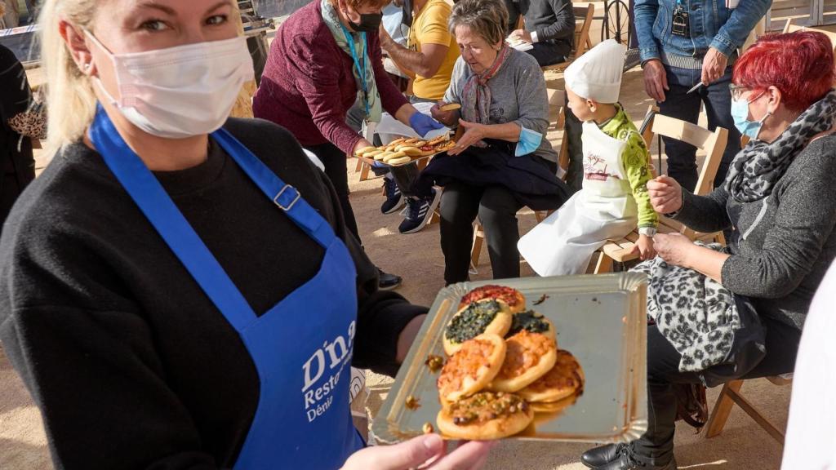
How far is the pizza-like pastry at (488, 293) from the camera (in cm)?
203.5
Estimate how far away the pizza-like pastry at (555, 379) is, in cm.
177.2
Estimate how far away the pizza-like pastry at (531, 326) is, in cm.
194.0
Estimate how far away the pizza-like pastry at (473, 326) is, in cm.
193.0
